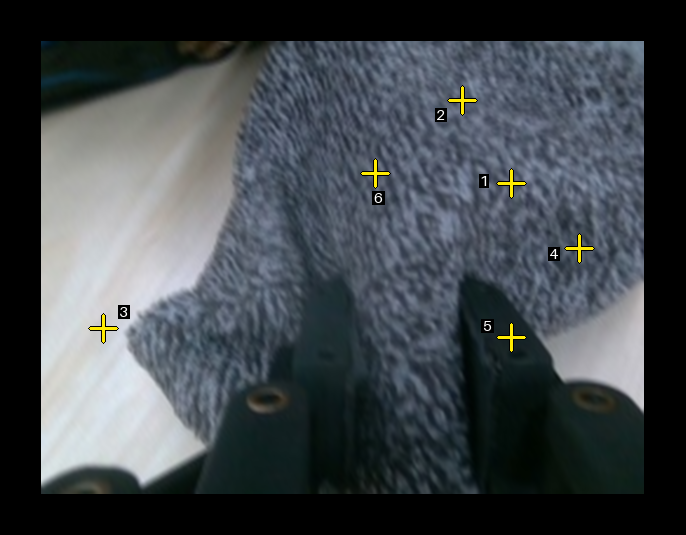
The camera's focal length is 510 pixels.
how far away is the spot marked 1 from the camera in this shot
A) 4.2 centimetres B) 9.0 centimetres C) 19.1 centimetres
B
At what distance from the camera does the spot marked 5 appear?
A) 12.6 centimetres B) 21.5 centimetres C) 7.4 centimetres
C
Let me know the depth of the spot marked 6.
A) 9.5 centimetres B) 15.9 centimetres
A
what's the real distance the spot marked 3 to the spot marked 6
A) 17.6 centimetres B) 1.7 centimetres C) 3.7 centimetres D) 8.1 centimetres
D
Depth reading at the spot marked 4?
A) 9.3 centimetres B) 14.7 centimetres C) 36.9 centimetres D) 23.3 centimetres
A
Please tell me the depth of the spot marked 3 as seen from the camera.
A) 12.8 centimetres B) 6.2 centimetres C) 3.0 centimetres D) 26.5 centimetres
A
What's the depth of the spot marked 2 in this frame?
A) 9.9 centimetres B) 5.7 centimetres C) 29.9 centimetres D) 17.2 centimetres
A
